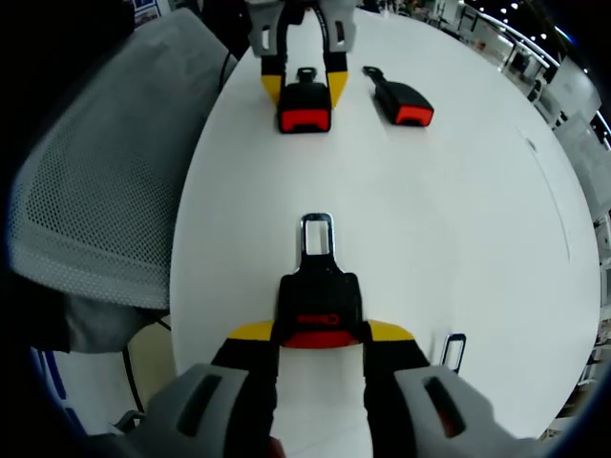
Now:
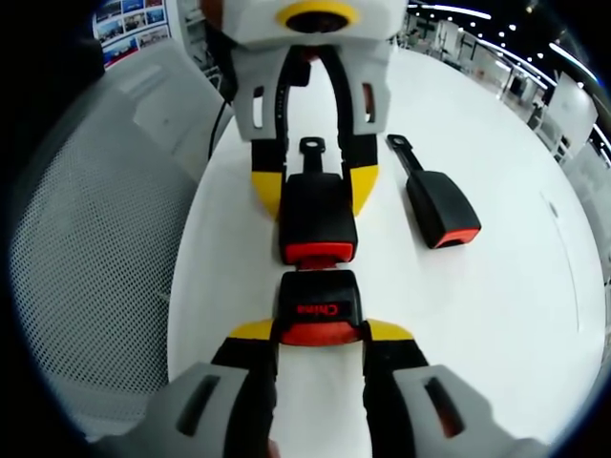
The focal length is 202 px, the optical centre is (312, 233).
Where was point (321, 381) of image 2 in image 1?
[310, 203]
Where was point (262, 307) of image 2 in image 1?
[264, 156]
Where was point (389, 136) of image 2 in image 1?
[364, 67]
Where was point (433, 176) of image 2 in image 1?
[395, 83]
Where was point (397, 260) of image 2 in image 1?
[367, 129]
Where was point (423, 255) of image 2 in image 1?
[389, 128]
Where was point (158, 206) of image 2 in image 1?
[180, 121]
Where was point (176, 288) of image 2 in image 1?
[195, 162]
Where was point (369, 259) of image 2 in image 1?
[346, 127]
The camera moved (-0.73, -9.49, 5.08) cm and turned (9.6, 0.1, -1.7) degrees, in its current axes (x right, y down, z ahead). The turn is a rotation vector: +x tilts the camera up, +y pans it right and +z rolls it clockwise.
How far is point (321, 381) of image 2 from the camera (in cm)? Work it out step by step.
Same point in image 1: (310, 203)
Lens distortion: too large to triangulate
Depth ≈ 10.7 cm
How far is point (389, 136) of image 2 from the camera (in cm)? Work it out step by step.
Same point in image 1: (364, 67)
Lens distortion: too large to triangulate
Depth ≈ 21.9 cm
